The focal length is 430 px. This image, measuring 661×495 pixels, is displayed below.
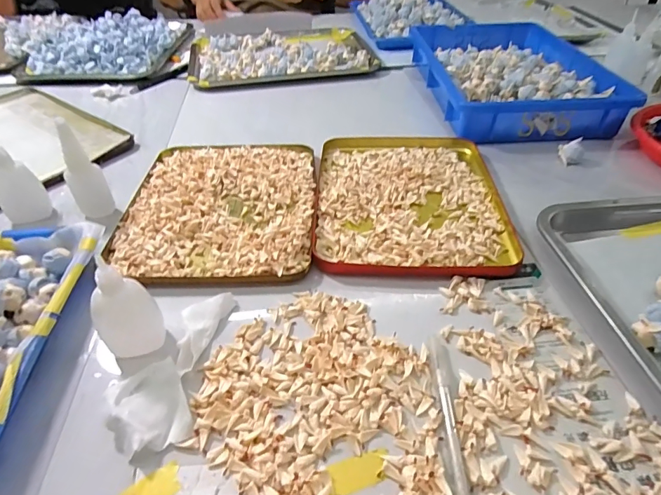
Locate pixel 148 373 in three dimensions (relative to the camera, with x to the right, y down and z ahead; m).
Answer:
(-0.138, 0.096, 0.323)

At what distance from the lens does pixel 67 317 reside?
0.339 m

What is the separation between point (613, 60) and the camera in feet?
2.445

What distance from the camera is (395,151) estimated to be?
561 millimetres

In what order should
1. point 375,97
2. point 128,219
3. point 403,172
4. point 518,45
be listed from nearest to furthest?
point 128,219 < point 403,172 < point 375,97 < point 518,45

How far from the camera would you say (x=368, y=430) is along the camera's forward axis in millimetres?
287

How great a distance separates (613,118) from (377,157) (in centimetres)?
31.9

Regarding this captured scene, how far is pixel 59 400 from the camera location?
30.8cm

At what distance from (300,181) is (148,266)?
19.1cm

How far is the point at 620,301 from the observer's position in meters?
0.367

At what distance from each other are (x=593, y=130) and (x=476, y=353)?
41.8cm

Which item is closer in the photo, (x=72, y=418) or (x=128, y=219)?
(x=72, y=418)

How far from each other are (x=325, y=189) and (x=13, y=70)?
0.692m

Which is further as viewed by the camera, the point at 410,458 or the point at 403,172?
the point at 403,172

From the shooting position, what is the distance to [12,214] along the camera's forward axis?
0.452 meters

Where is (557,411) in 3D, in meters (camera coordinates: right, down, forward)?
(0.157, 0.114, 0.295)

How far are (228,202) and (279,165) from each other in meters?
0.078

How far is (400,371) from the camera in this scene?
31.8cm

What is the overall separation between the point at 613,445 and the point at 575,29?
0.971m

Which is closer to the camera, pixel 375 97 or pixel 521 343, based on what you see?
pixel 521 343

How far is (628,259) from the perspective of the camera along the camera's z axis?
40.1cm

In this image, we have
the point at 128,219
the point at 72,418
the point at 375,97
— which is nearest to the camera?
the point at 72,418

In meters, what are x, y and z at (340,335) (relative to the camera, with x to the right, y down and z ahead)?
(0.008, 0.071, 0.344)
